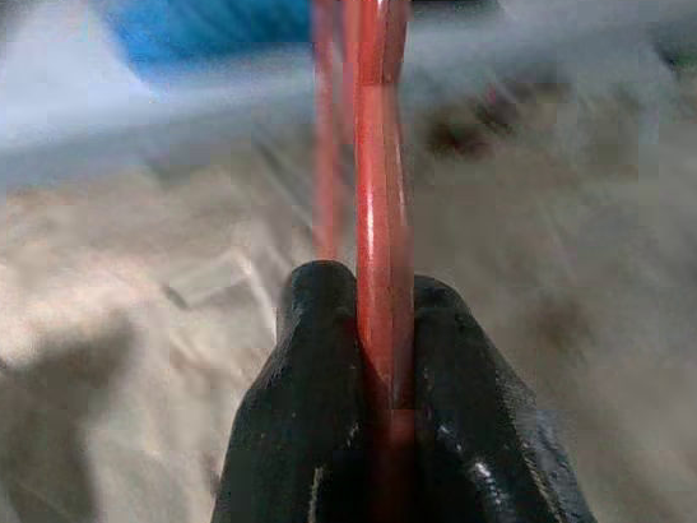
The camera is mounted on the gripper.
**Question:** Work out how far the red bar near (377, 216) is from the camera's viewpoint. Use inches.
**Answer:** 2.9 in

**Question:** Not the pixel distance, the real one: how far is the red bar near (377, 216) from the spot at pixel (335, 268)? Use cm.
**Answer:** 1.7 cm

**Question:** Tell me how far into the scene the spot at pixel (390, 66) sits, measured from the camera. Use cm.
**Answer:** 8.1 cm

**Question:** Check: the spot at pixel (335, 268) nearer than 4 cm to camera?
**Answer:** Nope

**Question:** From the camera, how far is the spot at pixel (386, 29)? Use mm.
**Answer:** 80 mm

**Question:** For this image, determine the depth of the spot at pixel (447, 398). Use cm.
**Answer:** 6.1 cm

